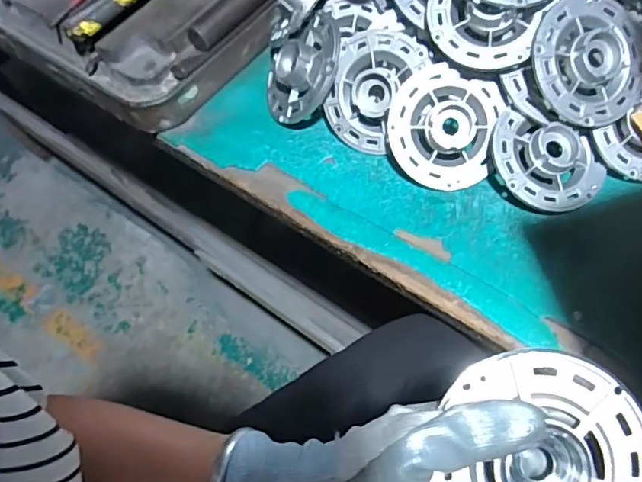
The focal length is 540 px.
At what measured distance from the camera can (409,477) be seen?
0.225 metres

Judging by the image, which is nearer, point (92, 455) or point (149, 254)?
point (92, 455)

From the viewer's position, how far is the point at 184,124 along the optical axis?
1.975 feet

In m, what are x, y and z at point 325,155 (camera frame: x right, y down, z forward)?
(0.006, -0.085, 0.553)

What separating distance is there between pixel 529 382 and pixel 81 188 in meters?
1.511

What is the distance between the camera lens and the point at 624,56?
0.461m

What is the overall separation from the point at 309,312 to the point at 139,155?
0.768 meters

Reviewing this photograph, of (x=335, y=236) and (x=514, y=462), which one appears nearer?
(x=514, y=462)

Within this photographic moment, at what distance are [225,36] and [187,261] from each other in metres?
0.823

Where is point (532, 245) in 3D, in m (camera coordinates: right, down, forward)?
(0.187, 0.004, 0.467)

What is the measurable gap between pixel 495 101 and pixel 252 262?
66.7 cm

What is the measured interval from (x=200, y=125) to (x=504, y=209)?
0.329 meters

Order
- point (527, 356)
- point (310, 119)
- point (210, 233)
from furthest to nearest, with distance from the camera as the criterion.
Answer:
point (210, 233) > point (310, 119) > point (527, 356)

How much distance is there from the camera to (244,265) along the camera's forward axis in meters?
1.073

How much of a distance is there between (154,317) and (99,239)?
0.949ft

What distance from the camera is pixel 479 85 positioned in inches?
19.58

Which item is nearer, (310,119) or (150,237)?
(310,119)

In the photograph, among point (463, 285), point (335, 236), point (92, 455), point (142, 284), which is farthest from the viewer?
point (142, 284)

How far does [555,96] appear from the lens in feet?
1.521

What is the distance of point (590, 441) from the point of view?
0.243m

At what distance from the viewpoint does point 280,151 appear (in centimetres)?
56.5

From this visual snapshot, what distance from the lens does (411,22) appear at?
524mm

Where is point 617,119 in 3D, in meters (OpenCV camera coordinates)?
(0.265, -0.109, 0.472)
